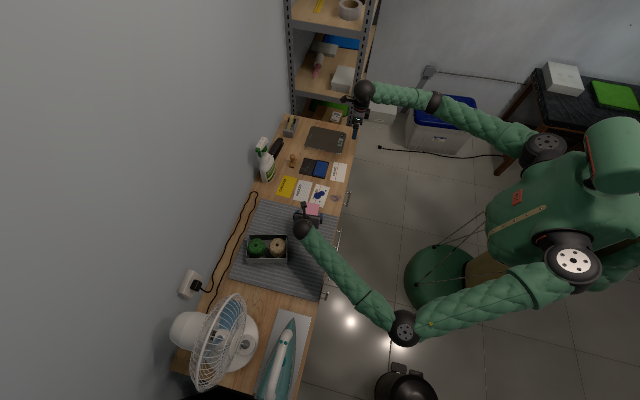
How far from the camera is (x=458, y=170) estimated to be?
2.527 m

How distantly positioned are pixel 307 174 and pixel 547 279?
105.6 centimetres

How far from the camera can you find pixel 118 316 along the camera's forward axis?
27.09 inches

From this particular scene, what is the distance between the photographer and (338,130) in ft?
5.352

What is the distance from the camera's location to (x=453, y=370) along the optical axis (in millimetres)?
1712

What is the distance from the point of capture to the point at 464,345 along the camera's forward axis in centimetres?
178.7

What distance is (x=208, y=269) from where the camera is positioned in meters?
1.139

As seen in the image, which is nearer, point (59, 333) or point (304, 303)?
point (59, 333)

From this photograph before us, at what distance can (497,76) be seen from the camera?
234.9cm

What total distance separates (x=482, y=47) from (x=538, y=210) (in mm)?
1866

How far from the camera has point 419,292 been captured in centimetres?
175.6

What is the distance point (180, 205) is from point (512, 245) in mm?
1190

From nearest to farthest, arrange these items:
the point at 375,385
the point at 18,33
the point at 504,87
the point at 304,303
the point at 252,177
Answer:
the point at 18,33
the point at 304,303
the point at 252,177
the point at 375,385
the point at 504,87

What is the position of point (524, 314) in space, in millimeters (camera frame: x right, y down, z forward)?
(1437, 804, 1899)

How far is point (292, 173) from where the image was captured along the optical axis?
1458 mm

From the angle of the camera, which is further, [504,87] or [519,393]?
[504,87]

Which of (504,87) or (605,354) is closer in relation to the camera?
(605,354)

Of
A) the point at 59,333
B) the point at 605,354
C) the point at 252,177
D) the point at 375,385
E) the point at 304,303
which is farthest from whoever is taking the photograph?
the point at 605,354

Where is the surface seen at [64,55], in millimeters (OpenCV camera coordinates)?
(-413, -233, 437)

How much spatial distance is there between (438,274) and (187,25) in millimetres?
1840

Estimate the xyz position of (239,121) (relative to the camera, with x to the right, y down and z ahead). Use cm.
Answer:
(-33.0, -32.1, 110.7)

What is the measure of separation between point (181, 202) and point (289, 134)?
85.1 cm

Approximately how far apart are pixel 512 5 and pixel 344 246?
2.111 meters
